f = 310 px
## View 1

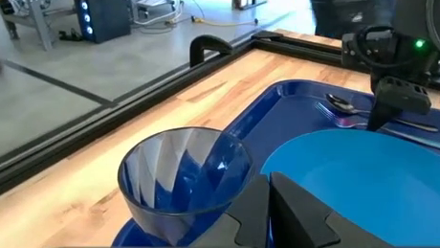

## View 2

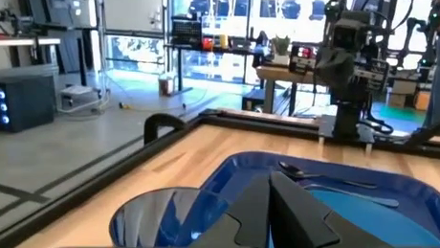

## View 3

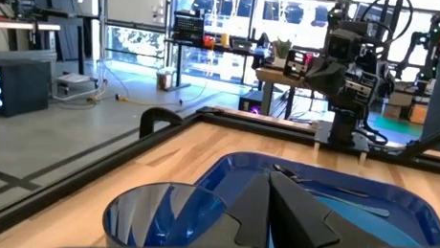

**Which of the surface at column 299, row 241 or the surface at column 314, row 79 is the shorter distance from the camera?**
the surface at column 299, row 241

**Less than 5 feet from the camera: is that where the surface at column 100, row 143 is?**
no

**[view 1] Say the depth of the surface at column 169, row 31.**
roughly 12.6 feet

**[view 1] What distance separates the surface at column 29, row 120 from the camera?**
roughly 7.1 feet

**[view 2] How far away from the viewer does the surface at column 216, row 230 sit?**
roughly 0.2 feet

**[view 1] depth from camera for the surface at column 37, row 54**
roughly 10.5 feet

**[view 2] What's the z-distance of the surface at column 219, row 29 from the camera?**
roughly 15.2 feet

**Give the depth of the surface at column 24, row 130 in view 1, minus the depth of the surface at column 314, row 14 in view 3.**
-7.1 feet

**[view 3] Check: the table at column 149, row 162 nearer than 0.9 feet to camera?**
no

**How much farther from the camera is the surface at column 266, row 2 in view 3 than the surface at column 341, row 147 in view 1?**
13.2 feet

